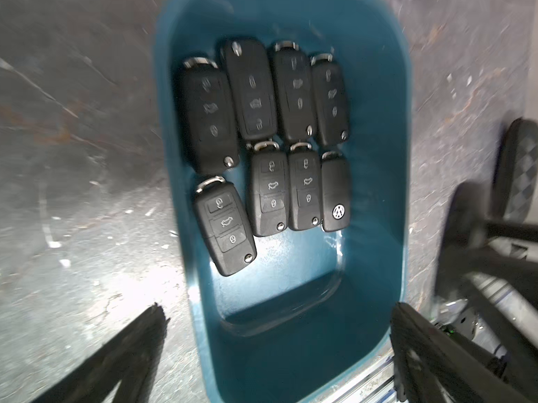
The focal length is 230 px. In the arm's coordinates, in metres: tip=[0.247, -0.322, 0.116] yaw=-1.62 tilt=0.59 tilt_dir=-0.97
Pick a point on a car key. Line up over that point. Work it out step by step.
Car key: at (302, 159)
Where the gripper would land: (223, 251)
Gap right in the picture ≈ 0.065 m
Gap up in the picture ≈ 0.061 m
Picture right, in the arm's axes = (cos(yaw), sin(yaw)) = (cos(-1.62), sin(-1.62)) = (-0.049, -0.999)
Picture up, in the arm's axes = (-sin(yaw), cos(yaw)) = (0.999, -0.049)
Move = gap right * picture right + gap up * picture up = 0.065 * (-0.049, -0.999) + 0.061 * (0.999, -0.049) = (0.058, -0.068) m
New position = tip + move = (0.247, -0.322) + (0.058, -0.068) = (0.305, -0.390) m
Distance to move = sqrt(0.058^2 + (-0.068)^2) = 0.089 m
Already lined up (within 0.02 m)? 0.089 >= 0.02, so no
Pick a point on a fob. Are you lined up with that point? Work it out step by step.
Fob: at (223, 223)
Where the gripper would land: (223, 251)
Gap right in the picture ≈ 0.001 m
Gap up in the picture ≈ 0.020 m
Picture right, in the arm's axes = (cos(yaw), sin(yaw)) = (cos(-1.62), sin(-1.62)) = (-0.049, -0.999)
Picture up, in the arm's axes = (-sin(yaw), cos(yaw)) = (0.999, -0.049)
Move = gap right * picture right + gap up * picture up = 0.001 * (-0.049, -0.999) + 0.020 * (0.999, -0.049) = (0.020, -0.002) m
New position = tip + move = (0.247, -0.322) + (0.020, -0.002) = (0.267, -0.324) m
Distance to move = sqrt(0.020^2 + (-0.002)^2) = 0.02010 m
Lined up (within 0.02 m)? 0.02010 >= 0.02, so no
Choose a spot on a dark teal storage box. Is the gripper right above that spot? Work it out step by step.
Dark teal storage box: at (291, 321)
Where the gripper would land: (223, 251)
Gap right in the picture ≈ 0.062 m
Gap up in the picture ≈ -0.076 m
Picture right, in the arm's axes = (cos(yaw), sin(yaw)) = (cos(-1.62), sin(-1.62)) = (-0.049, -0.999)
Picture up, in the arm's axes = (-sin(yaw), cos(yaw)) = (0.999, -0.049)
Move = gap right * picture right + gap up * picture up = 0.062 * (-0.049, -0.999) + (-0.076) * (0.999, -0.049) = (-0.079, -0.058) m
New position = tip + move = (0.247, -0.322) + (-0.079, -0.058) = (0.168, -0.380) m
Distance to move = sqrt((-0.079)^2 + (-0.058)^2) = 0.098 m
Lined up (within 0.02 m)? 0.098 >= 0.02, so no
